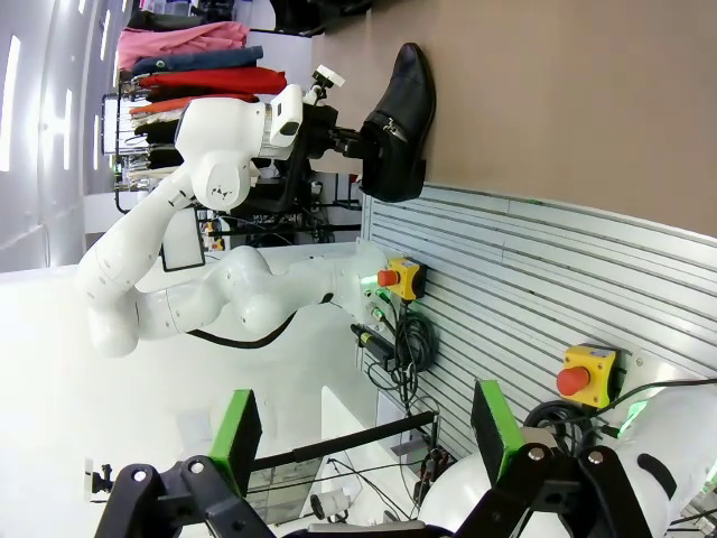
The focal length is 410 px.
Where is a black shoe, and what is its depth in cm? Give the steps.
Location: (401, 118)
Opposite edges: (368, 117), (429, 127)
Apparent span = √((429 − 368)² + (127 − 117)²) = 62 px
True span ≈ 10.0 cm
Distance from the camera = focal length × true span ÷ apparent span = 410 × 10.0 ÷ 62 = 66.1 cm
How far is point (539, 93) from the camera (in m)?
0.440
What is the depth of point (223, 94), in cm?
184.0
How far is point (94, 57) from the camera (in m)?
3.978
